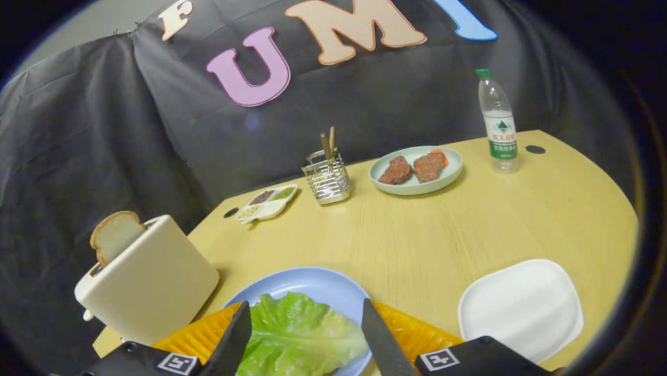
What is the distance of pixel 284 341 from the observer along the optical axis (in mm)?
173

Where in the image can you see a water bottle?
(498, 123)

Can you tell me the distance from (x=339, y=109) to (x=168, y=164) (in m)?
0.746

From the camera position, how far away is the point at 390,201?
0.420 metres

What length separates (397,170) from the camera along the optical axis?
0.490m

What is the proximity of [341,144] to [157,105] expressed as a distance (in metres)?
0.851

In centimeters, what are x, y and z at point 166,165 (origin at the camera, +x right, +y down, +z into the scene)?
(-70.5, -13.6, 79.6)

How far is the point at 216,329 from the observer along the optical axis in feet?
0.278

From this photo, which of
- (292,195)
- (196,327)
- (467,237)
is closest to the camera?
(196,327)

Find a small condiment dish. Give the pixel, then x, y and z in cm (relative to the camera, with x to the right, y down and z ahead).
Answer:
[267,202], at (-17.8, 4.3, 60.7)

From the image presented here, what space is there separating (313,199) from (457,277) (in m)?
0.404

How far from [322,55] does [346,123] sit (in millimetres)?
282

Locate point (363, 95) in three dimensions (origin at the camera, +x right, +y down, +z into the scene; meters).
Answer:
(0.102, -0.343, 0.681)

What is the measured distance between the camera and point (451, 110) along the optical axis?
640mm

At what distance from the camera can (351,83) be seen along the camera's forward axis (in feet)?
2.198

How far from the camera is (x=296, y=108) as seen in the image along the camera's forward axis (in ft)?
2.429

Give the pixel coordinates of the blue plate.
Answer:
(311, 285)

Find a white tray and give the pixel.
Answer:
(521,306)

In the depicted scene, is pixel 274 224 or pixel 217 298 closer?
pixel 217 298

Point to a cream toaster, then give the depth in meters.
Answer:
(150,288), 0.209 meters

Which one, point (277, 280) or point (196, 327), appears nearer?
point (196, 327)

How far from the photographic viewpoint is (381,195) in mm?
456

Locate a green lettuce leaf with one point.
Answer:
(298, 337)
